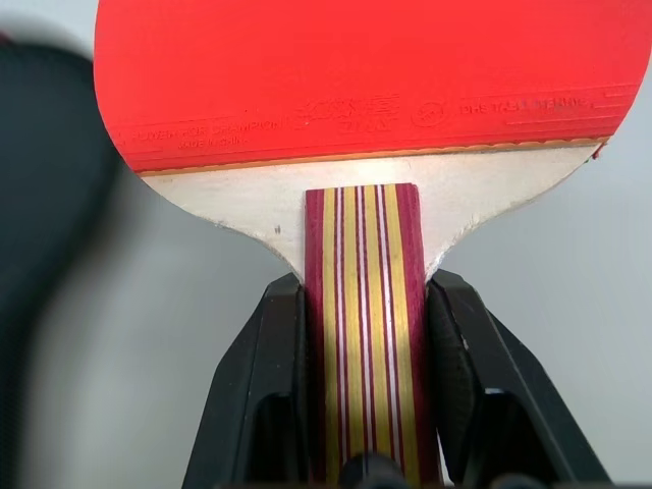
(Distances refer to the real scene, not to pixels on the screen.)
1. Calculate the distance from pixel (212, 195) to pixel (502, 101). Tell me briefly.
My estimate is 7.2 centimeters.
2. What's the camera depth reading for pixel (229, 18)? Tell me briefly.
Roughly 9.6 centimeters.
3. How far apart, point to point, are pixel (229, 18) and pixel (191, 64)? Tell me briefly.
Close to 1.4 centimeters.
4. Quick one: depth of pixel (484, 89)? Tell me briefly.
Close to 9.1 centimeters.
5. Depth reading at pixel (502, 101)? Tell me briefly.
About 9.1 centimeters.
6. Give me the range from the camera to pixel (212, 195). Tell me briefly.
Estimated at 9.9 centimeters.
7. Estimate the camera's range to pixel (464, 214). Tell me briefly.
I'd say 9.1 centimeters.
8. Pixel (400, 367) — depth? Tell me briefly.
Estimated at 7.2 centimeters.
